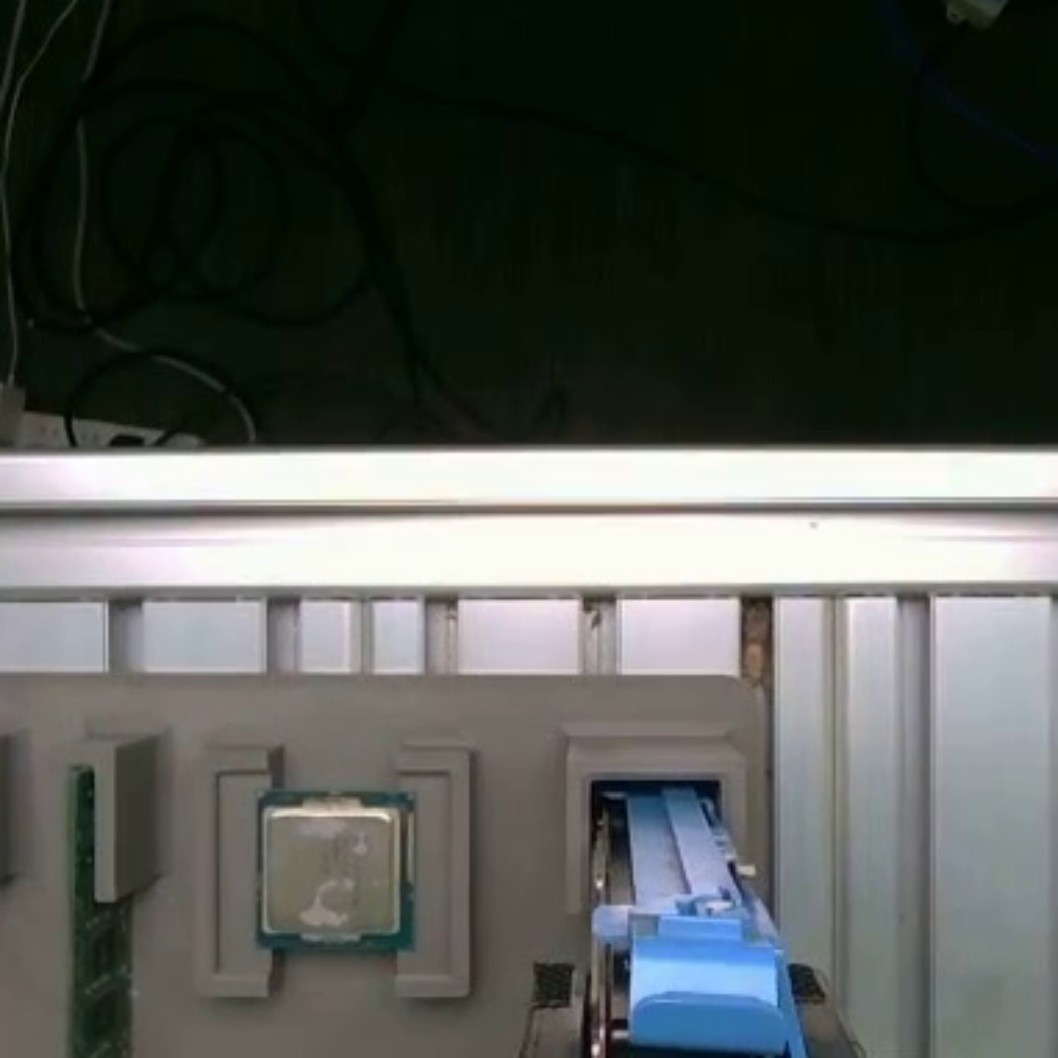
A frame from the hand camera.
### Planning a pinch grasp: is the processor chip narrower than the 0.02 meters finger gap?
no

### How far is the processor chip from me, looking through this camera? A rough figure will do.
0.26 meters

